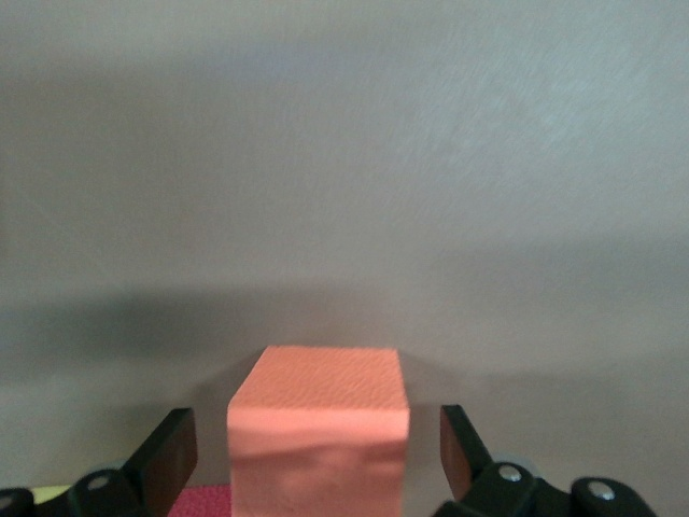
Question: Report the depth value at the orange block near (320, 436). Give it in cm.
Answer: Roughly 13.4 cm.

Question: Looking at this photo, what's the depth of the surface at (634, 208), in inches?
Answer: Maybe 6.9 in.

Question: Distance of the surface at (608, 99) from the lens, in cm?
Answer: I'd say 17.1 cm.

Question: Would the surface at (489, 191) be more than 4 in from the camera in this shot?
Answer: Yep.

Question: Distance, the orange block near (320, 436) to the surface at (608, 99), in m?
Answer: About 0.174 m.

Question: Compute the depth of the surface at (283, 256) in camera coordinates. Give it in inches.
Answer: The depth is 7.4 in.

